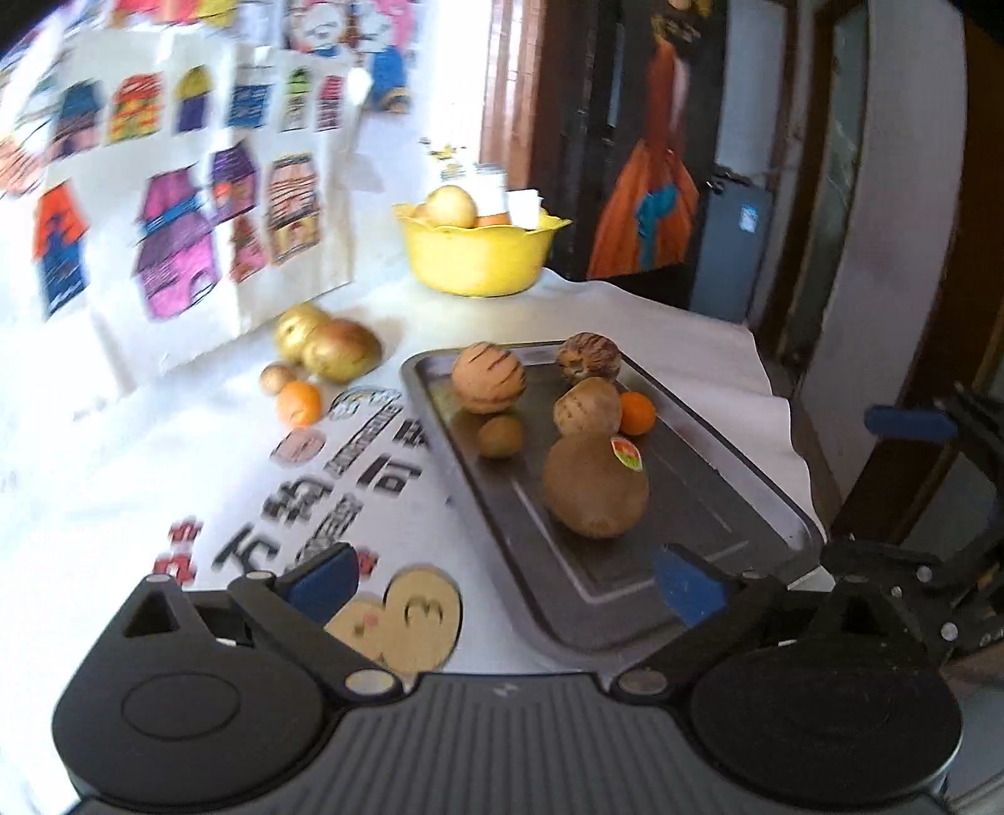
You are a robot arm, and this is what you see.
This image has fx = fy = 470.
(1) Which vertical direction in the frame gets the metal tray seen at column 590, row 595 over to the tiny orange seen at column 635, row 405?
[A] up [B] down
Solution: [A] up
(2) is a 42 mm opening between the fingers too small for the small brown ball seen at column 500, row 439?
[A] Yes [B] No
Solution: [B] No
(3) If the tiny orange seen at column 635, row 405 were slid to the yellow bowl seen at column 486, row 261, which way would it move in the image, down or up?
[A] down [B] up
Solution: [B] up
(4) If the yellow bowl seen at column 486, row 261 is the reference, is the small brown ball farther from the camera or closer?
[A] closer [B] farther
Solution: [A] closer
(5) In the image, does the yellow bowl seen at column 486, row 261 appear up or down from the small brown ball?
[A] up [B] down
Solution: [A] up
(6) If someone dragged the tiny orange seen at column 635, row 405 to the yellow bowl seen at column 486, row 261, would that drag bring the object closer to the camera or farther from it?
[A] closer [B] farther
Solution: [B] farther
(7) How does the metal tray seen at column 590, row 595 compare with the yellow bowl seen at column 486, row 261 in distance from the camera? Select farther or closer.
[A] closer [B] farther
Solution: [A] closer
